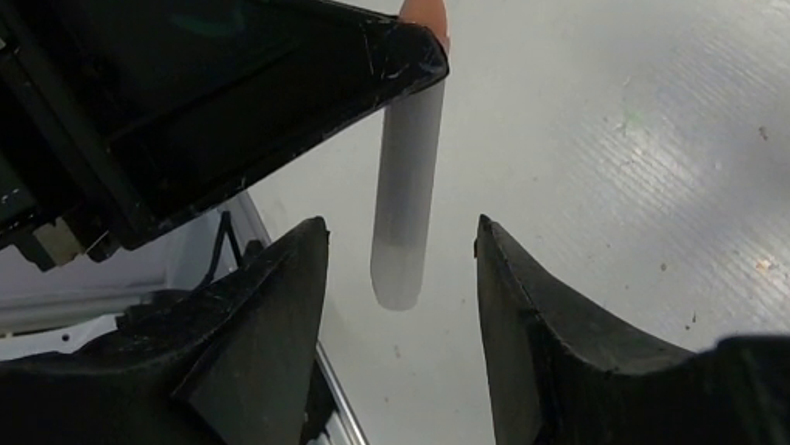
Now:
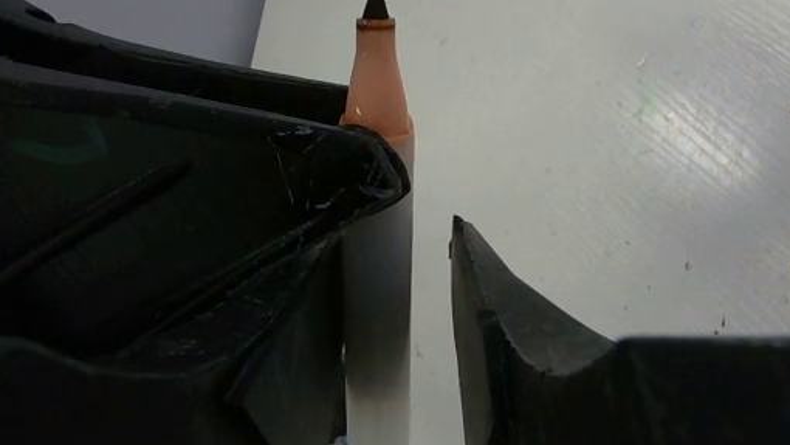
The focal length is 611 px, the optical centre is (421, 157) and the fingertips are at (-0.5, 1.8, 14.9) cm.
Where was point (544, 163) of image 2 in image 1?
[532, 172]
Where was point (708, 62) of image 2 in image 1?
[687, 84]
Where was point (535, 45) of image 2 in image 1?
[527, 62]
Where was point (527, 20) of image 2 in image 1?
[520, 39]
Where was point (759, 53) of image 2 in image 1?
[733, 77]
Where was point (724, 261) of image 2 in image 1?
[696, 262]
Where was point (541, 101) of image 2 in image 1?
[531, 114]
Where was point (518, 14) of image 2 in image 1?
[511, 33]
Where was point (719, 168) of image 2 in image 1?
[694, 178]
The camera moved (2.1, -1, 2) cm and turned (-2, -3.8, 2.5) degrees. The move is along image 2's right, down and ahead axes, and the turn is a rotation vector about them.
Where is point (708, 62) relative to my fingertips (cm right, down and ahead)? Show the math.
In image 1: (687, 84)
Lens distortion: small
Without the rotation = (687, 84) rotated by (2, 3.8, -2.5) degrees = (734, 47)
Disparity in x = 734 - 708 = 26 px
Pixels from centre = 734 - 421 = 313 px
Depth = (focal length · move right - pixels from centre · move ahead) / disparity = (611 · 2.1 - 313 · 2) / 26 = (1283.1 - 626) / 26 = 657.1 / 26 = 25.3 cm
Right of the camera ≈ 12.0 cm
Down from the camera ≈ -4.0 cm
From the fingertips = (right, down, depth) - fingertips = (12.0, -4.0, 25.3) - (-0.5, 1.8, 14.9) = (12.5, -5.8, 10.4) cm
Between the fingers? no
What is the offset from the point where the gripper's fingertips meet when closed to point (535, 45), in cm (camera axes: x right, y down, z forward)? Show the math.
In image 1: (527, 62)
Lens distortion: small
Without the rotation = (527, 62) rotated by (2, 3.8, -2.5) degrees = (565, 33)
Disparity in x = 565 - 535 = 30 px
Pixels from centre = 565 - 421 = 144 px
Depth = (focal length · move right - pixels from centre · move ahead) / disparity = (611 · 2.1 - 144 · 2) / 30 = (1283.1 - 288) / 30 = 995.1 / 30 = 33.2 cm
Right of the camera = (x - centre x) · depth / focal length = (535 - 421) · 33.2 / 611 = 6.2 cm
Down from the camera = (y - centre y) · depth / focal length = (45 - 157) · 33.2 / 611 = -6.1 cm
From the fingertips = (right, down, depth) - fingertips = (6.2, -6.1, 33.2) - (-0.5, 1.8, 14.9) = (6.7, -7.9, 18.3) cm
Between the fingers? no
